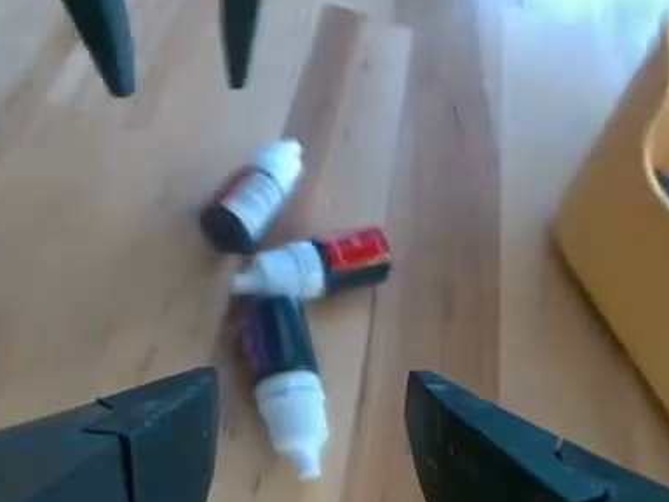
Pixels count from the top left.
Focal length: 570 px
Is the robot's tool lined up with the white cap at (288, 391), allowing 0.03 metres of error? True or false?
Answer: true
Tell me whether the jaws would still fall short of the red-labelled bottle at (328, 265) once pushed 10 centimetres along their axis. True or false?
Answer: false
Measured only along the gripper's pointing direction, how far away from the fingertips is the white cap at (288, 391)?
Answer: about 3.2 centimetres
